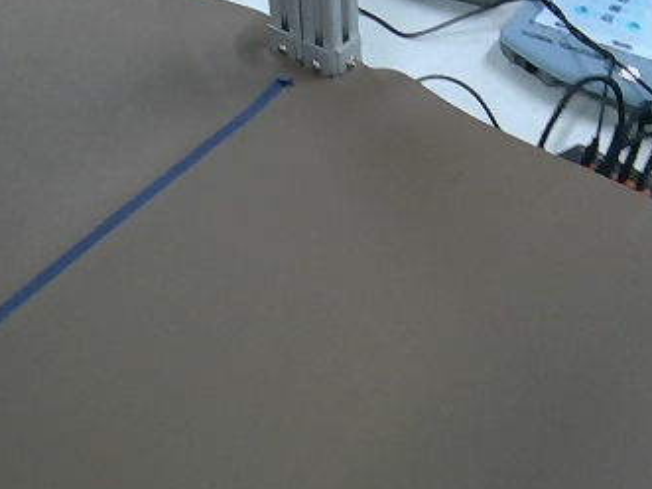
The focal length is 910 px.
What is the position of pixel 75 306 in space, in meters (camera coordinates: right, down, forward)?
(-0.153, 0.038, 0.549)

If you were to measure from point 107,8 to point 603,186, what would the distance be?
0.426 meters

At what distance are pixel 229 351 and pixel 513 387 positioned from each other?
159mm

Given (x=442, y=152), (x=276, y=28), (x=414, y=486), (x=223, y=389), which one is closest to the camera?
(x=414, y=486)

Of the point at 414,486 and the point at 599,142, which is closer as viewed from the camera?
the point at 414,486

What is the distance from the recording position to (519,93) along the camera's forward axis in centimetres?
81.0

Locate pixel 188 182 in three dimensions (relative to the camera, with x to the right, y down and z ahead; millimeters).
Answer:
(-94, -42, 616)

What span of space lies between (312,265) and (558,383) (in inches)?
6.33

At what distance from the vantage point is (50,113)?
67.1cm

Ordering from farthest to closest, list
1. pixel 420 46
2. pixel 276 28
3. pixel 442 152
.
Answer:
pixel 420 46 → pixel 276 28 → pixel 442 152

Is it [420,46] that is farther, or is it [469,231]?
[420,46]

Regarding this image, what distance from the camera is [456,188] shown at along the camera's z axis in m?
0.599

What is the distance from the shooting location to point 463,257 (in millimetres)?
561

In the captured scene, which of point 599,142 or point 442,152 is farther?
point 599,142

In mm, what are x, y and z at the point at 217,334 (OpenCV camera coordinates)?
(-64, 53, 531)

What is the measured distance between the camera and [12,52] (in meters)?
0.724

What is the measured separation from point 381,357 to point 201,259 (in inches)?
5.27

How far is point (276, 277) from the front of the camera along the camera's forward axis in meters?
0.557

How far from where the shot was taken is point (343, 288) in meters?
0.549

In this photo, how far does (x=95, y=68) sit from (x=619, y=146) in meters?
0.403

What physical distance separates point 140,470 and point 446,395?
168 millimetres

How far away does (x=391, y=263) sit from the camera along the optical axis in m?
0.560

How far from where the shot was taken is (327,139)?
0.637m
